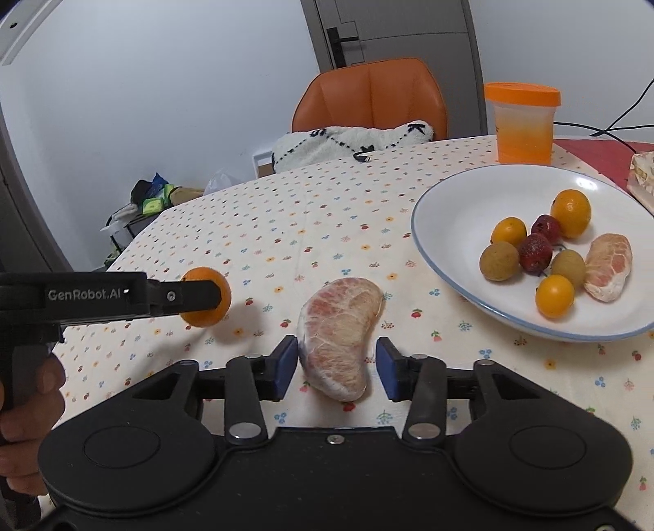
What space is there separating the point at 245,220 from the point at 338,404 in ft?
0.94

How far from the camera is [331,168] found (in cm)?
45.5

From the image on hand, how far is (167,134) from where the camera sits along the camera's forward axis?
5.060 ft

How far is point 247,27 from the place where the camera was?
47.48 inches

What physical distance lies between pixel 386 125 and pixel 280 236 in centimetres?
69.7

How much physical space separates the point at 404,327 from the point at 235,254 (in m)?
0.20

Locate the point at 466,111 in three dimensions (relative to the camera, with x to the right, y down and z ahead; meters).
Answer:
(0.762, -0.921, 1.485)

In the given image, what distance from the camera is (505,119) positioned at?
297mm

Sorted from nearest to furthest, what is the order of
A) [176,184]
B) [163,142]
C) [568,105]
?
[568,105] < [163,142] < [176,184]

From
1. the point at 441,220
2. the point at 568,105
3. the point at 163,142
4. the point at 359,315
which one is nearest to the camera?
the point at 359,315

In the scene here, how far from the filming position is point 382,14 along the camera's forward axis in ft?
3.84

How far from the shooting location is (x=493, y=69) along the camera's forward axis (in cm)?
118.8

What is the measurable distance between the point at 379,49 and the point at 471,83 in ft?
1.84

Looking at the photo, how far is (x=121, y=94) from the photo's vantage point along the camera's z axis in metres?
1.33

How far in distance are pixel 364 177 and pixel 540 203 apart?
0.751ft

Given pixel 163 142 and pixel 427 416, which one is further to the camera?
pixel 163 142

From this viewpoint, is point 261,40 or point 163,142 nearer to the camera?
point 261,40

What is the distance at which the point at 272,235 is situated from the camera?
32.4 centimetres

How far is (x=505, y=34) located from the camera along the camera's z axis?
92.7cm

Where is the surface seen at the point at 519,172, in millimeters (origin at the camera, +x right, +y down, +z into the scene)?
(174, -92, 240)

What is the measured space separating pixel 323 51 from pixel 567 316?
1.67 meters

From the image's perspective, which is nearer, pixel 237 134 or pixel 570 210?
pixel 570 210

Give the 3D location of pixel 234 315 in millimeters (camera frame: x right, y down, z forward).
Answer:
(-80, 36, 230)
